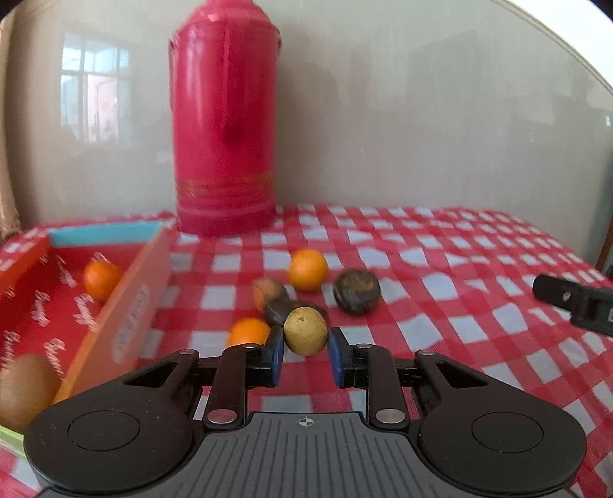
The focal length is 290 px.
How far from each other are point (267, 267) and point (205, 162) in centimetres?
15.1

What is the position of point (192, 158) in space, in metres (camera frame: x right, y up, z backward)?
(-0.141, 0.131, -0.317)

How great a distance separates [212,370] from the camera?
0.290 feet

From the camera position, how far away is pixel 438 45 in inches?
15.10

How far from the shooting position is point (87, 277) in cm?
20.6

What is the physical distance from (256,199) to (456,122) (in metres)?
0.429

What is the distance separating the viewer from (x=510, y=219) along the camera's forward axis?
517 mm

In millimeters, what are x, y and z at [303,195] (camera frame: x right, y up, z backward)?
(-4, 123, -506)

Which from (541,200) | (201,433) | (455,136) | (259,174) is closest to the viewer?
(201,433)

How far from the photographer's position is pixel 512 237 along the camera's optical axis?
0.425 m

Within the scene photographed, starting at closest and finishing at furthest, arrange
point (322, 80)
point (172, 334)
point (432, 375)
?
point (432, 375), point (172, 334), point (322, 80)

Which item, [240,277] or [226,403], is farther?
[240,277]

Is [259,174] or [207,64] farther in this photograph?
[259,174]

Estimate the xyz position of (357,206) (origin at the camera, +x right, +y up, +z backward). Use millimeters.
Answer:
(98, 108, -526)

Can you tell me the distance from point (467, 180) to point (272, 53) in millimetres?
461

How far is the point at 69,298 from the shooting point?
223 millimetres

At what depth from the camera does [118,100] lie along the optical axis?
374 mm

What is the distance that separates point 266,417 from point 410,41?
58.7cm

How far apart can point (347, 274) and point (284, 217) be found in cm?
20.8

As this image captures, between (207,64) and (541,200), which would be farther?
(541,200)

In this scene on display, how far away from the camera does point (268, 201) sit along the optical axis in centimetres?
39.1

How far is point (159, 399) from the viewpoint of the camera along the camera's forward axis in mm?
62

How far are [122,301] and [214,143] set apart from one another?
222mm
